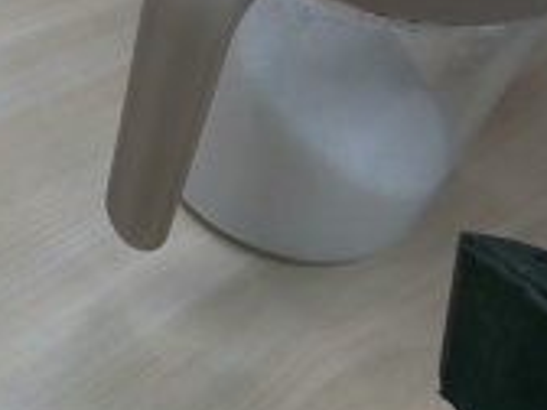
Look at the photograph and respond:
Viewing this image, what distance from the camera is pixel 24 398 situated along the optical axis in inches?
5.76

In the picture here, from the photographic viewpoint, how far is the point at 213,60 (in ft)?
0.40

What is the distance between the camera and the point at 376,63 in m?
0.15

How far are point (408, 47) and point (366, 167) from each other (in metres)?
0.03

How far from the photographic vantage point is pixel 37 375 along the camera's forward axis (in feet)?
0.49

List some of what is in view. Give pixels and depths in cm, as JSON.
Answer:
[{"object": "pink-rimmed jar", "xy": [389, 60], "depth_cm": 14.8}]

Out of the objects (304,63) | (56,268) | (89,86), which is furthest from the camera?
(89,86)

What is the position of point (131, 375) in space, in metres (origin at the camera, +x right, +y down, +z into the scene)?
(-0.032, 0.039, 0.158)

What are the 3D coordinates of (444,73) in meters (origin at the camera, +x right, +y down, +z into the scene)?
(0.033, -0.026, 0.153)

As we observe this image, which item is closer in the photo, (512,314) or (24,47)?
(512,314)

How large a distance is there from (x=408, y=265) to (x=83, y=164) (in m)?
0.10

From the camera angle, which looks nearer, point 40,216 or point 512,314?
point 512,314

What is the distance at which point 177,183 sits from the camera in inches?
5.54

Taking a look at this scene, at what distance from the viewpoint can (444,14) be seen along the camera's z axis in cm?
13.3

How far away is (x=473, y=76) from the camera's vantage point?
0.16m

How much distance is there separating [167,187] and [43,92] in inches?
3.73

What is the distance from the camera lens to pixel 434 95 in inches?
6.22

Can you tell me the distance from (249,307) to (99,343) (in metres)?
0.04
